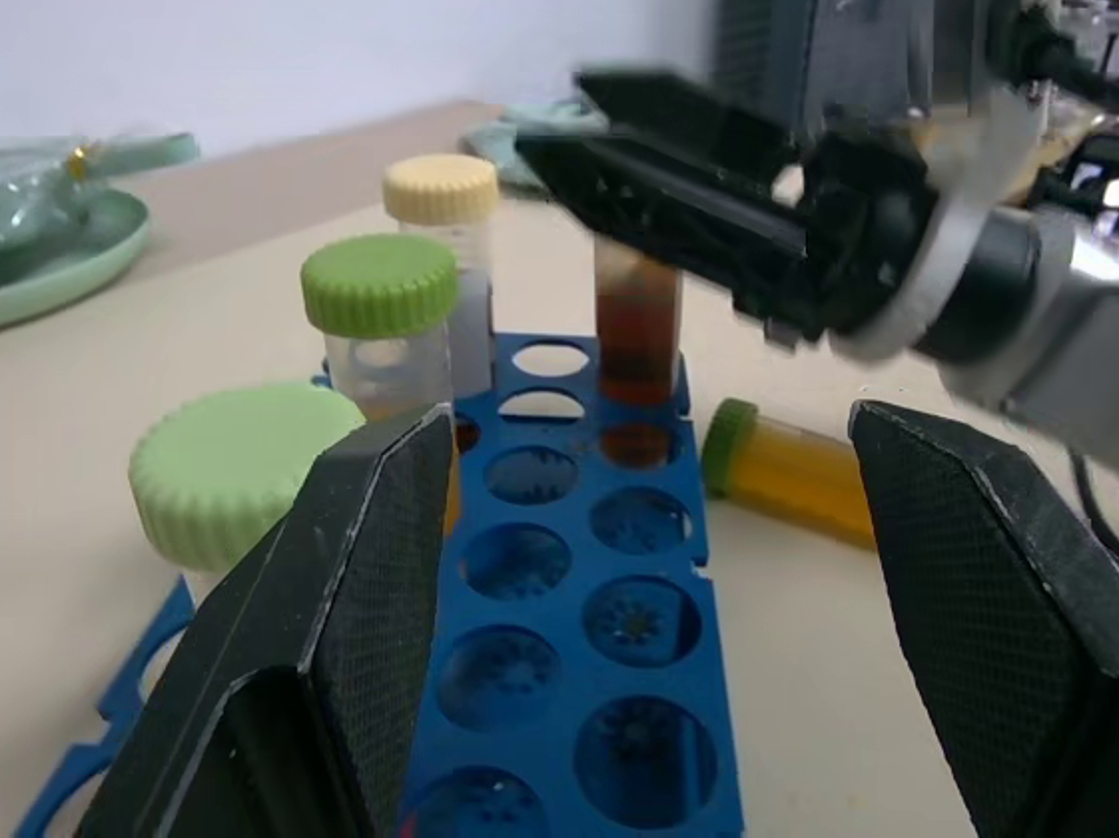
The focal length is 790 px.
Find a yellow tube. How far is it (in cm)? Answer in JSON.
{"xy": [800, 481], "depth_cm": 27.0}
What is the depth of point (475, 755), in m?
0.15
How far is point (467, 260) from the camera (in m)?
0.24
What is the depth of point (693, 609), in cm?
18.4
